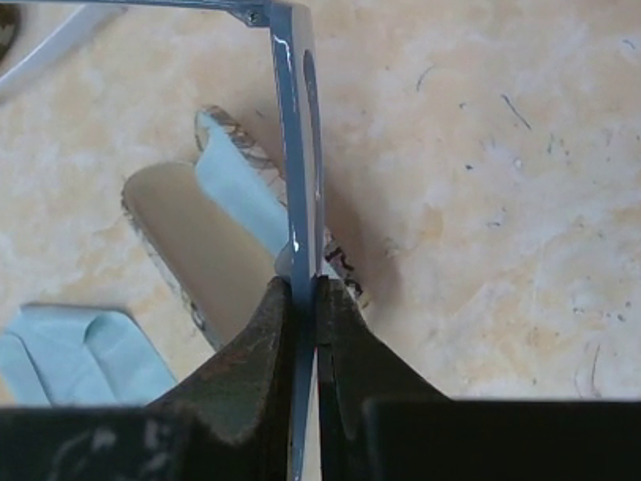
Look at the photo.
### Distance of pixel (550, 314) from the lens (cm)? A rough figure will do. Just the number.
32

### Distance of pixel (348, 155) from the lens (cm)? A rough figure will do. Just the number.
36

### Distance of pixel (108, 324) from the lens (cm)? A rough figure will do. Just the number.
41

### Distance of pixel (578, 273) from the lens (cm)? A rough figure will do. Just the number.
32

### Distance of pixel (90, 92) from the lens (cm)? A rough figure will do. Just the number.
43

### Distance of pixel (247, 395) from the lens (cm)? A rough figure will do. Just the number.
8

